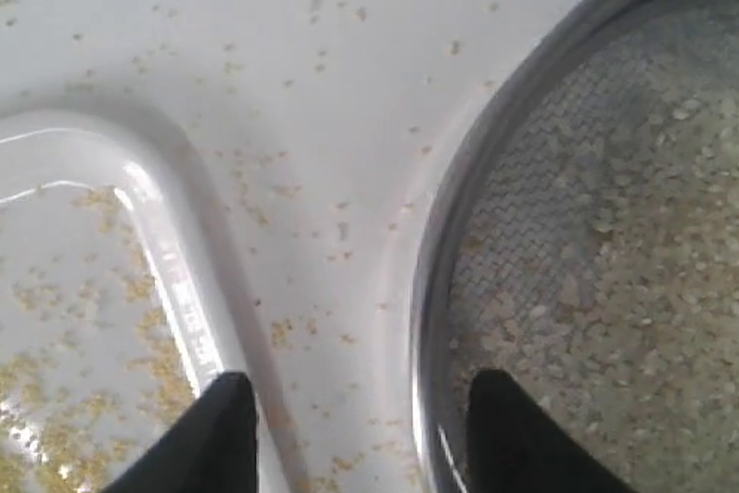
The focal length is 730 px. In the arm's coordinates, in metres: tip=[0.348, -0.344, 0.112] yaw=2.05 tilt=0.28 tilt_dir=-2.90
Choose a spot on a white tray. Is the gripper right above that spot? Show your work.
White tray: at (33, 265)
Where the gripper would land: (336, 319)
Gap right in the image ≈ -0.080 m
Gap up in the image ≈ 0.016 m
Image right, in the arm's axes = (cos(yaw), sin(yaw)) = (cos(2.05), sin(2.05)) = (-0.461, 0.887)
Image up, in the arm's axes = (-sin(yaw), cos(yaw)) = (-0.887, -0.461)
Move = gap right × image right + gap up × image up = -0.080 × (-0.461, 0.887) + 0.016 × (-0.887, -0.461) = (0.023, -0.078) m
Goal = tip + move = (0.348, -0.344) + (0.023, -0.078) = (0.371, -0.422) m
Distance to move = √(0.023² + (-0.078)²) = 0.081 m
Lined up (within 0.02 m)? 0.081 ≥ 0.02, so no
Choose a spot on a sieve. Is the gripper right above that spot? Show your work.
Sieve: at (623, 243)
Where the gripper would land: (336, 319)
Gap right in the image ≈ 0.075 m
Gap up in the image ≈ 0.022 m
Image right, in the arm's axes = (cos(yaw), sin(yaw)) = (cos(2.05), sin(2.05)) = (-0.461, 0.887)
Image up, in the arm's axes = (-sin(yaw), cos(yaw)) = (-0.887, -0.461)
Move = gap right × image right + gap up × image up = 0.075 × (-0.461, 0.887) + 0.022 × (-0.887, -0.461) = (-0.054, 0.056) m
Goal = tip + move = (0.348, -0.344) + (-0.054, 0.056) = (0.294, -0.288) m
Distance to move = √((-0.054)² + 0.056²) = 0.078 m
Lined up (within 0.02 m)? 0.078 ≥ 0.02, so no
